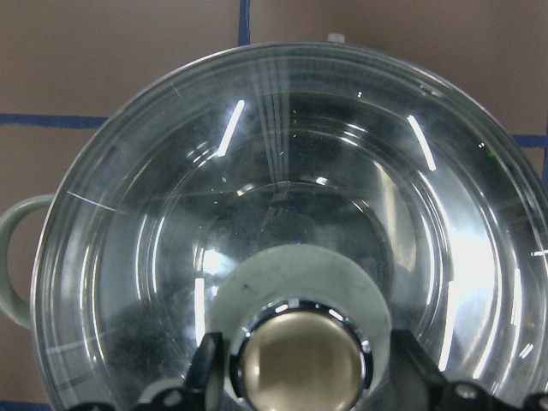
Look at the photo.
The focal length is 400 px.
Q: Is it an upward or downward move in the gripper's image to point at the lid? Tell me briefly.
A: Up, toward the lid.
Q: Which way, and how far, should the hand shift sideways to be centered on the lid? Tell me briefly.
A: Around 0.023 m to the right.
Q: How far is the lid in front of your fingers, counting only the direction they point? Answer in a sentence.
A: That'd be 0.078 m.
